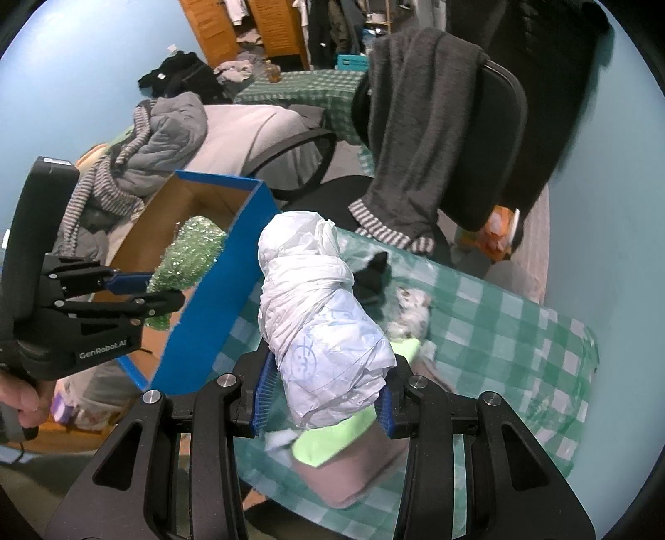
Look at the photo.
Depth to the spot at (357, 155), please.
148.7 centimetres.
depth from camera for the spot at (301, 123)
117.0 centimetres.
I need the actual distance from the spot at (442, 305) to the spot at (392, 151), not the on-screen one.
41.8 centimetres.
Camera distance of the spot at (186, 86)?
132.2 centimetres.
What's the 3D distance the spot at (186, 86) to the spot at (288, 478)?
215.2 centimetres.
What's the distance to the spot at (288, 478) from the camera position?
24.2 centimetres.
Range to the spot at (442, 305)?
30.7 centimetres.
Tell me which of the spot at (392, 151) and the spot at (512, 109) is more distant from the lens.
The spot at (392, 151).
